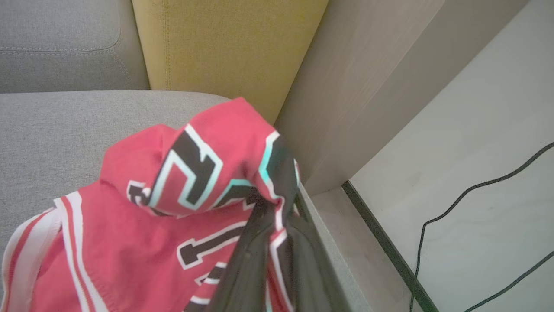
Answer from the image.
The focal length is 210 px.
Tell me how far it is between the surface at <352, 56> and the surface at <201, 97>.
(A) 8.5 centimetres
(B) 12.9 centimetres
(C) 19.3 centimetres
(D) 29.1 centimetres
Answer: (D)
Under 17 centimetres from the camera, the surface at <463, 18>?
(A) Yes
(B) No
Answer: (B)
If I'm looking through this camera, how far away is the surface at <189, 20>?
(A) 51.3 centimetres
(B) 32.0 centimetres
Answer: (B)
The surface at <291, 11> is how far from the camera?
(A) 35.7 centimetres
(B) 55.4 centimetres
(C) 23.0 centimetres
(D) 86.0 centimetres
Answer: (A)
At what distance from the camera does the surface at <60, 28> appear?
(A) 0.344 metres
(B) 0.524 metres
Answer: (A)
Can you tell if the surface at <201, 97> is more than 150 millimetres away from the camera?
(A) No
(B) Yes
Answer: (B)
